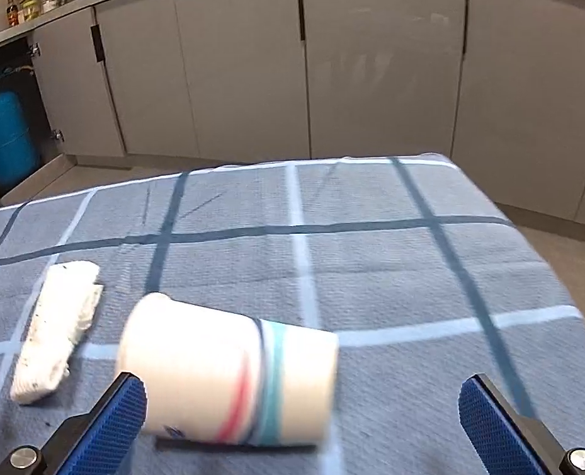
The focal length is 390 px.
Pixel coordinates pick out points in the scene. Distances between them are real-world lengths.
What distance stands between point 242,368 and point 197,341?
22 mm

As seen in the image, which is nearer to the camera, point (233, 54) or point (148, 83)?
point (233, 54)

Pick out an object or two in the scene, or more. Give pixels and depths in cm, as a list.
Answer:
- white paper cup (231, 372): 14.2 cm
- blue checked tablecloth (395, 284): 24.3 cm

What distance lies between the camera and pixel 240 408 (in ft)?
0.456

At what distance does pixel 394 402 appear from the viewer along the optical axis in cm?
17.8

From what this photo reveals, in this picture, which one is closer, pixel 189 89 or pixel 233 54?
pixel 233 54

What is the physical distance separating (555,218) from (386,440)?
112.6cm

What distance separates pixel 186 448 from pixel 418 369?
0.419ft

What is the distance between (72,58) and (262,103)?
876 mm

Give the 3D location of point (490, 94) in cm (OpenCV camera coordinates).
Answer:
(50.8, -38.1, 87.1)

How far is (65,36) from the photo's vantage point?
122.1 centimetres

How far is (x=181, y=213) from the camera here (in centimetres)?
32.0

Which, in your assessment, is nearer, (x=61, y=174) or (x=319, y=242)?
(x=319, y=242)

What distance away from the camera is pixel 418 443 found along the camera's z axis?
0.159 meters

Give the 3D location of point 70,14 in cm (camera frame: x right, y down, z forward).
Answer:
(-86.4, -89.2, 115.2)

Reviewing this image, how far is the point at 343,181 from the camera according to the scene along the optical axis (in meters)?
0.346

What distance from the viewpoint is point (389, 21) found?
0.865 meters

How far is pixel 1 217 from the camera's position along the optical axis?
364mm
